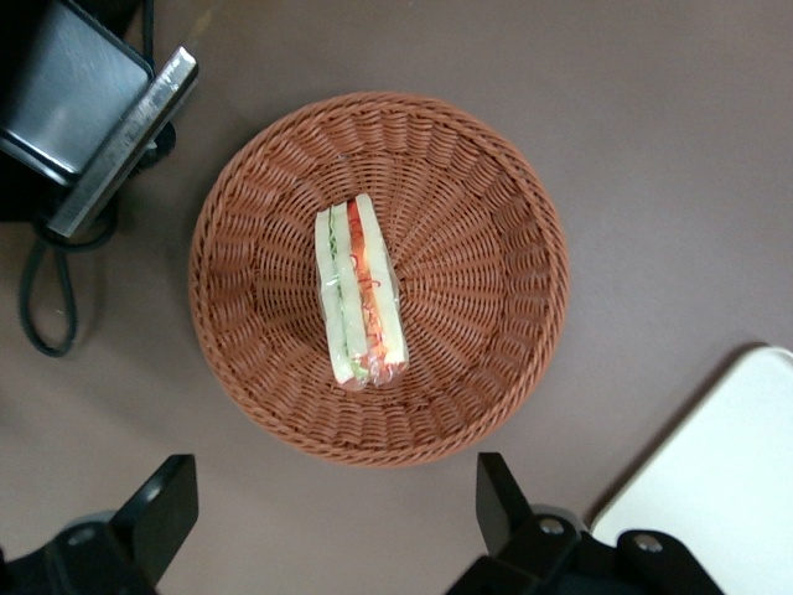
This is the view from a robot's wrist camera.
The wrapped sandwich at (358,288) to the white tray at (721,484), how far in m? 0.414
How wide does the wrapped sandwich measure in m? 0.055
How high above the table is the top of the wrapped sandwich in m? 0.129
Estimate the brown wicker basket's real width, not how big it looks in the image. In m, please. 0.292
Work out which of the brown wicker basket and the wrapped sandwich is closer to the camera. wrapped sandwich
